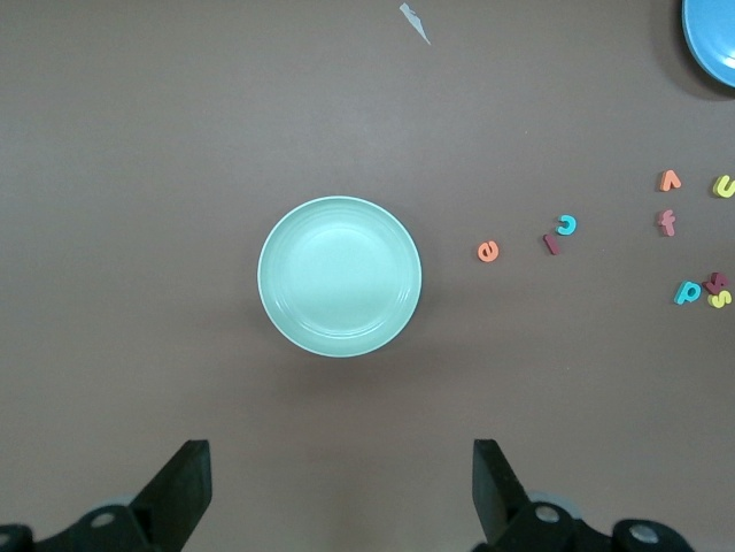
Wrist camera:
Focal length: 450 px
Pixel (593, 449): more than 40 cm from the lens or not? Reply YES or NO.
YES

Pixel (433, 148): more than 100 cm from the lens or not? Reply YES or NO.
NO

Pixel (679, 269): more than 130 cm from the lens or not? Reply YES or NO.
NO

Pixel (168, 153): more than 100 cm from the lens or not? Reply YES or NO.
NO

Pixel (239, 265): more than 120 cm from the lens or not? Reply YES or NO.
NO

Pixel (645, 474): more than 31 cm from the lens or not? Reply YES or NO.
YES

